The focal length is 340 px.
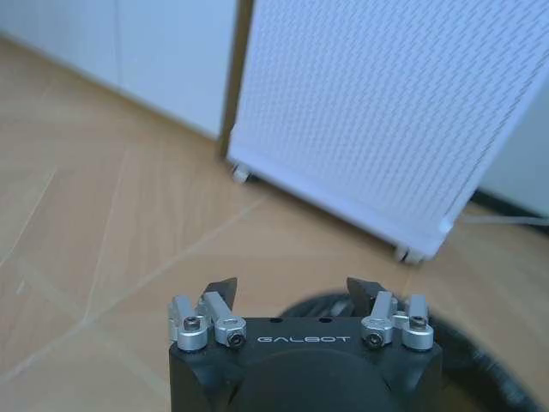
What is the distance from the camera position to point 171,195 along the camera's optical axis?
2.601 feet

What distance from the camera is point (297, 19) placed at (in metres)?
0.647

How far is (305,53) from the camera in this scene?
0.667 metres

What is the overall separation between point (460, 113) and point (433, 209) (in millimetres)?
189

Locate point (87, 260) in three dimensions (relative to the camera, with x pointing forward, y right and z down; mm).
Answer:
(583, -327, 86)

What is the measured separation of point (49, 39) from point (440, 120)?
1.258m

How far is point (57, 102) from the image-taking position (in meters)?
1.055

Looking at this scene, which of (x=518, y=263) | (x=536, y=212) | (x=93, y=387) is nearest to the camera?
(x=93, y=387)

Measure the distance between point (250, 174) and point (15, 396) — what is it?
2.102 ft

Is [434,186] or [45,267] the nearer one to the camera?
[45,267]

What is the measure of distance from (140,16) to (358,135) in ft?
2.192

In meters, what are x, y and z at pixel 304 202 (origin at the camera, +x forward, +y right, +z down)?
(0.890, 0.076, -0.021)

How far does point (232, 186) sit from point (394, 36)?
49.7cm

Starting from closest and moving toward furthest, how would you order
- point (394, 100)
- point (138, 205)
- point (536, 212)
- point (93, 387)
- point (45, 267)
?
1. point (93, 387)
2. point (45, 267)
3. point (394, 100)
4. point (138, 205)
5. point (536, 212)

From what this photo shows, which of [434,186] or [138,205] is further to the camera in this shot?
[138,205]

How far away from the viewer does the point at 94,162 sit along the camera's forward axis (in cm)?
83.5

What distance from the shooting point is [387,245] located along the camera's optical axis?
2.673 feet

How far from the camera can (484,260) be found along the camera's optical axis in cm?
85.1

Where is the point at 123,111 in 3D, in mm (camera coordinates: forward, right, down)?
(1102, -500, -329)

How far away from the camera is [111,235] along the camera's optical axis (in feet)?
2.115

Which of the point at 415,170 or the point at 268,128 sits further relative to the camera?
the point at 268,128

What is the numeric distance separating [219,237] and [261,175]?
223 mm

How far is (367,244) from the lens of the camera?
800mm
